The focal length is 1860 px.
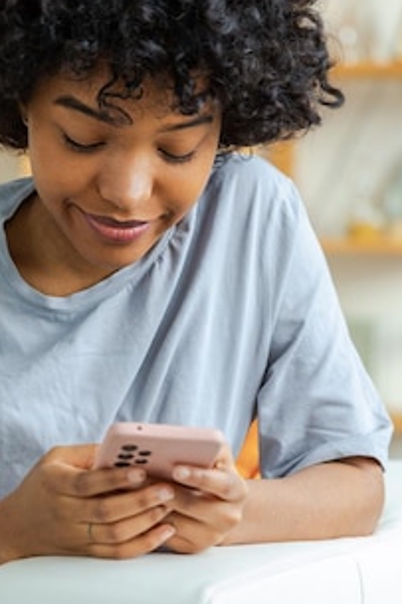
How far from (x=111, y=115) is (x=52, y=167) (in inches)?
2.8

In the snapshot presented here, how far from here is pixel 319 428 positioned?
1516 mm

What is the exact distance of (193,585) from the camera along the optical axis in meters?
1.19

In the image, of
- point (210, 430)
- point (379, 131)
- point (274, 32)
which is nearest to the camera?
point (210, 430)

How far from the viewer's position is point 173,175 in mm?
1397

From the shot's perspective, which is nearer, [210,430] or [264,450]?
[210,430]

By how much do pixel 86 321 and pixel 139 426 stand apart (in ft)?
0.99

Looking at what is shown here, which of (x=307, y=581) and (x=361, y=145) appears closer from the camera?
(x=307, y=581)

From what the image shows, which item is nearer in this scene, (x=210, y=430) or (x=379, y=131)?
(x=210, y=430)

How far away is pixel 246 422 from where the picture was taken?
156cm

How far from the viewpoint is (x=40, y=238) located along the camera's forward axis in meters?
1.53

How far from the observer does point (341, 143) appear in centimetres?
426

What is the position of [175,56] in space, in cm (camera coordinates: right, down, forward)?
(-2, -18, 136)

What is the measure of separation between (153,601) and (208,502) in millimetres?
122

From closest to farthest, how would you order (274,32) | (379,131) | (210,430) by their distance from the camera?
1. (210,430)
2. (274,32)
3. (379,131)

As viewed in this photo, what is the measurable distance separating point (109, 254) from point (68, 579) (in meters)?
0.31

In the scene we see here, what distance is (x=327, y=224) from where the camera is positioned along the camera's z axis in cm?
428

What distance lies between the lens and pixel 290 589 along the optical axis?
126 cm

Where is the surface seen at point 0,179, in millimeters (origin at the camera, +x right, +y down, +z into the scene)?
(-491, -302, 4585)

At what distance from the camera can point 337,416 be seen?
152cm

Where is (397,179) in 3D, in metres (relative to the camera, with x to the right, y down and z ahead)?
(0.43, -0.27, 4.17)

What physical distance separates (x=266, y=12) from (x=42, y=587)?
1.61 ft

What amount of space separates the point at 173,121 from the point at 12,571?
35cm
